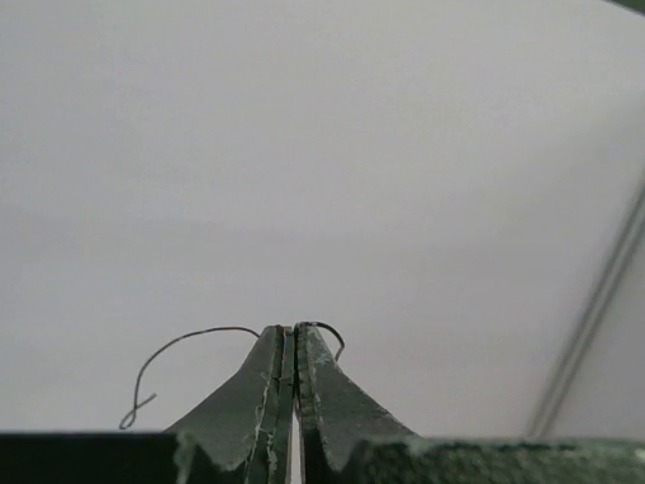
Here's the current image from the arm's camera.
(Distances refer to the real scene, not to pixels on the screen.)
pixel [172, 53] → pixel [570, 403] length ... 90.7 centimetres.
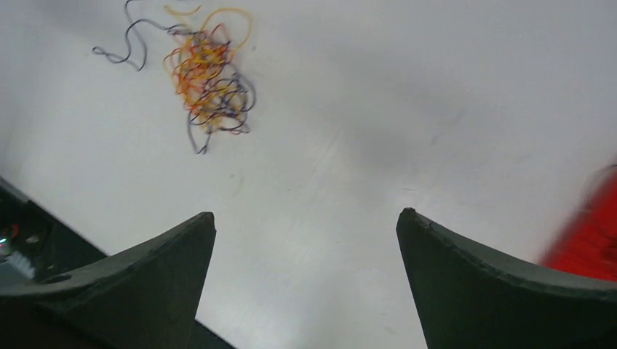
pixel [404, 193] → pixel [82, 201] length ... 51.2 centimetres.
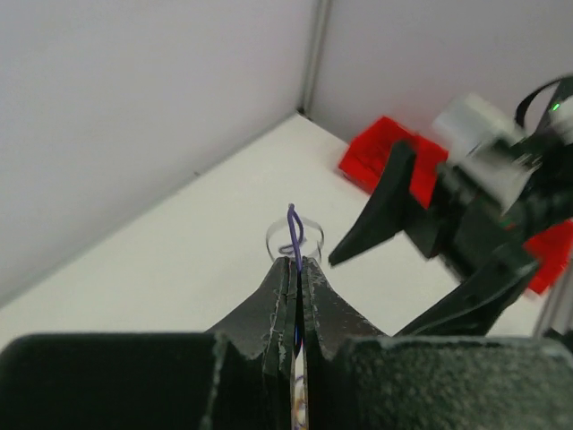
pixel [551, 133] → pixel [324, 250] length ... 52.5 centimetres.
